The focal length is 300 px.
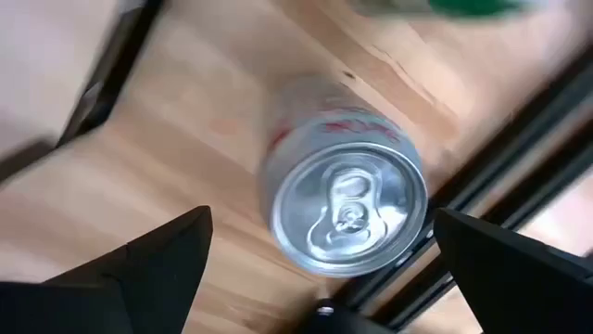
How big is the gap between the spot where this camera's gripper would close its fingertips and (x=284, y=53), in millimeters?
126

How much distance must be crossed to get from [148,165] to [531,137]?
0.280 metres

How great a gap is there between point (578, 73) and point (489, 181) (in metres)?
0.093

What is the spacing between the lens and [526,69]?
21.2cm

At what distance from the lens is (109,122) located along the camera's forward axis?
0.201 m

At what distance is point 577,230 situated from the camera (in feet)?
0.916

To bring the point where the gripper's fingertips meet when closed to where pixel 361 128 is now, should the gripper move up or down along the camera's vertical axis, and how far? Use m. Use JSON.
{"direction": "up", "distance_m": 0.032}

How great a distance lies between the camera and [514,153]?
0.223m

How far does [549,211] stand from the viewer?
26.6 centimetres

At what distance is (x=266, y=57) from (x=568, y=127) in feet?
0.770

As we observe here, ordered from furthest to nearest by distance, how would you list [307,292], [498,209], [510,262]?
[307,292], [498,209], [510,262]

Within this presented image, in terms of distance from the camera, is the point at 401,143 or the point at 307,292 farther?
the point at 307,292

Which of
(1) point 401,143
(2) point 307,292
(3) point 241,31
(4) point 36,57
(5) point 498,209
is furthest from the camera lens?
(2) point 307,292

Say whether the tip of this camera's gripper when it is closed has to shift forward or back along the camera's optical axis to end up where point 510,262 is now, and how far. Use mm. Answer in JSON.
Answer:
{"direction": "back", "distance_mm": 36}

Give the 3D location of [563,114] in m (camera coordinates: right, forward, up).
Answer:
(0.188, 0.214, 0.038)

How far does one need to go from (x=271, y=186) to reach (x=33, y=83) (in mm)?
136

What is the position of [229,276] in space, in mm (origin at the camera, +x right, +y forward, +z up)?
(-66, 269, -98)

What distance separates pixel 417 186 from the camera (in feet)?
0.362

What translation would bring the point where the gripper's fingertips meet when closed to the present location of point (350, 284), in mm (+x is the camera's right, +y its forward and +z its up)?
(35, 173, -92)

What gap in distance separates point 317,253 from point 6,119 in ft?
0.561

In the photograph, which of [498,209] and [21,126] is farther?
[498,209]

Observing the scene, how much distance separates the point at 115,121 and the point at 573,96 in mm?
317

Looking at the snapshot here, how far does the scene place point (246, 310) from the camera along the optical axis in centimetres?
28.9

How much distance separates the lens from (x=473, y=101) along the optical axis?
0.219 m

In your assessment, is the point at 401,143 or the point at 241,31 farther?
the point at 241,31

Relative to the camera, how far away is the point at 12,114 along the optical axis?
151 mm

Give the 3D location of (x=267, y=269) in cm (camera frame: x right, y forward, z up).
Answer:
(-3.1, 26.9, -9.2)
